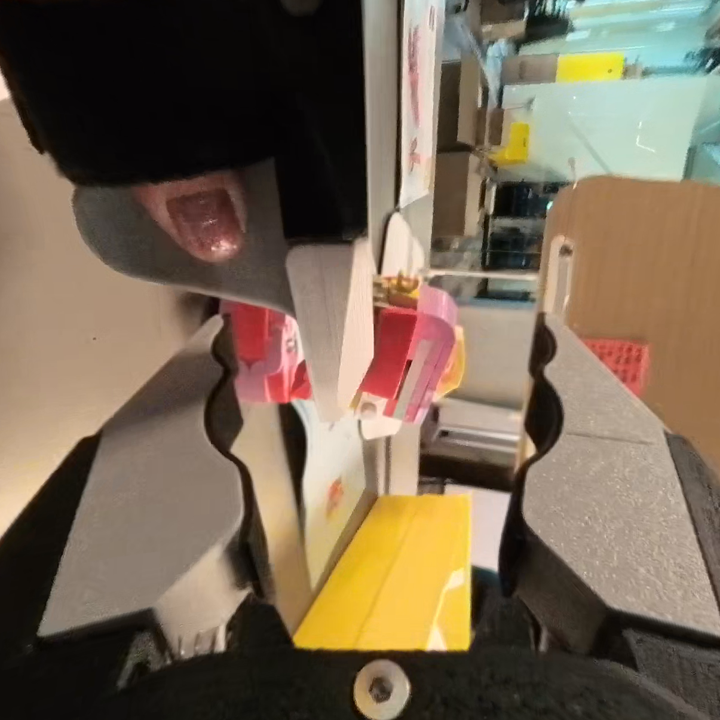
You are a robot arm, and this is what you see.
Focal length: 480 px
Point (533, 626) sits 70 mm from the camera.
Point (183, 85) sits 70 mm from the camera.
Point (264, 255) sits 99 mm from the camera.
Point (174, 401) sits 99 mm from the camera.
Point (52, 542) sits 73 mm from the camera.
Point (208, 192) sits 88 mm from the camera.
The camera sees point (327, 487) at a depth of 396 mm.
